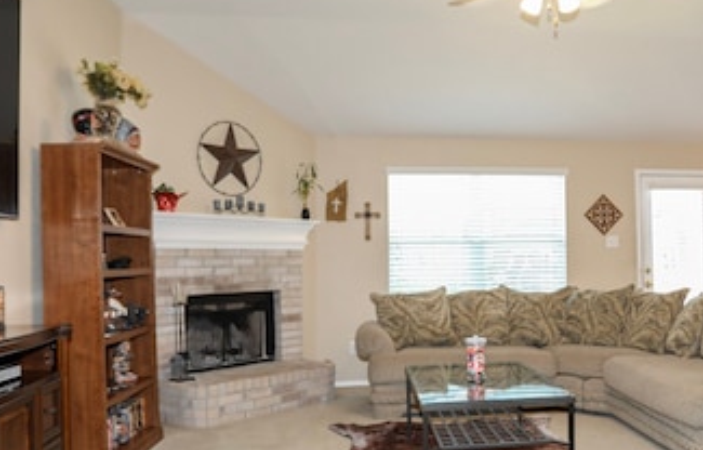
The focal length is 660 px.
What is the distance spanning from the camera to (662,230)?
21.9 ft

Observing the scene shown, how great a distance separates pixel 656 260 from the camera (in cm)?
664

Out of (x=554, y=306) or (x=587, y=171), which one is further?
(x=587, y=171)

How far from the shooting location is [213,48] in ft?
18.1

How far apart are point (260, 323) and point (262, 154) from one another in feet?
4.91

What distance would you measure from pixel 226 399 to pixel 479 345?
2.02 meters

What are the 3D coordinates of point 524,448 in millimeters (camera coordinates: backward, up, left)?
(-3946, -1400, -1075)

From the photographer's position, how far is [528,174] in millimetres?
6754

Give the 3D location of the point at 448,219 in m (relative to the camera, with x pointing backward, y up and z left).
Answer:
(-6.74, 0.05, -1.01)

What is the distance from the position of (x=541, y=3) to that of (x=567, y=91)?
2666 millimetres

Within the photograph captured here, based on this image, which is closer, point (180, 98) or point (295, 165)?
point (180, 98)

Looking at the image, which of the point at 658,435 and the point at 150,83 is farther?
the point at 150,83

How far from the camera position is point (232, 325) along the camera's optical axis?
5.90m

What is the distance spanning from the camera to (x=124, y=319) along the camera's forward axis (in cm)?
433

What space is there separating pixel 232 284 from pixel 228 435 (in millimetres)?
1452

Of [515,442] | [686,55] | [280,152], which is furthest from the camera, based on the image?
[280,152]

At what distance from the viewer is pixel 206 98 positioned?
5.76 meters

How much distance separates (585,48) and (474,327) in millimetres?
2503

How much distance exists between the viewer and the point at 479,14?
4.86 meters

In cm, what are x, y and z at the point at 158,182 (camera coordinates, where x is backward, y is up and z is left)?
(-538, 30, 139)

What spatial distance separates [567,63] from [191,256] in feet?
11.3

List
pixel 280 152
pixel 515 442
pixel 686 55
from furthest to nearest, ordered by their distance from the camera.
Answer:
1. pixel 280 152
2. pixel 686 55
3. pixel 515 442

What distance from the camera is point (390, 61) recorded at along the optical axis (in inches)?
221
